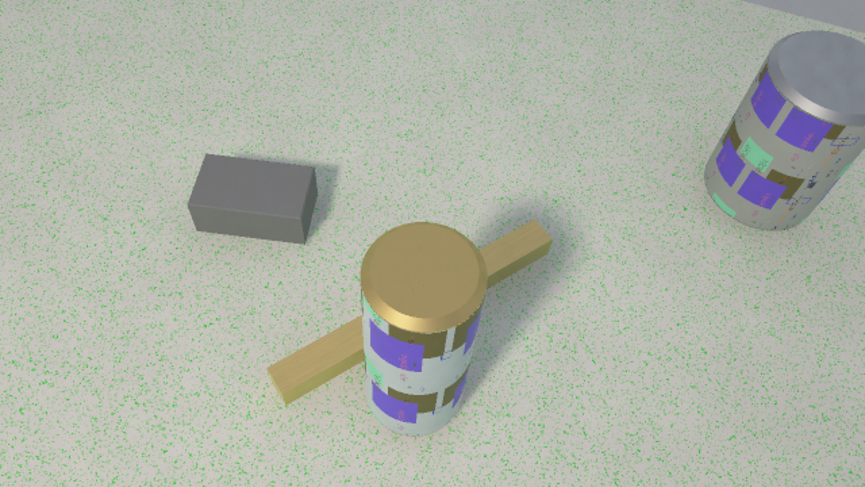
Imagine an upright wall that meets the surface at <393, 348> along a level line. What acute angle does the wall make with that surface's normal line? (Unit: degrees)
90°.
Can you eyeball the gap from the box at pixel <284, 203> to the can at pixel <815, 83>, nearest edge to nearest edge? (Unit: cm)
26 cm.
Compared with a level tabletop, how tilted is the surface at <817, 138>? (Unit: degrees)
90°.
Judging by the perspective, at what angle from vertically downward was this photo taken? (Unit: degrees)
33°.
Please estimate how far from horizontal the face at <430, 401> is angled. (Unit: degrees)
90°.
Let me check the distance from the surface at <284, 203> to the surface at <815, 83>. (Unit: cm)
31 cm.
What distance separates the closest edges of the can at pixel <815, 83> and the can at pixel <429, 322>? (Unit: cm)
21 cm.
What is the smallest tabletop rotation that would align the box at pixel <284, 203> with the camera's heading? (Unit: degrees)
88°.
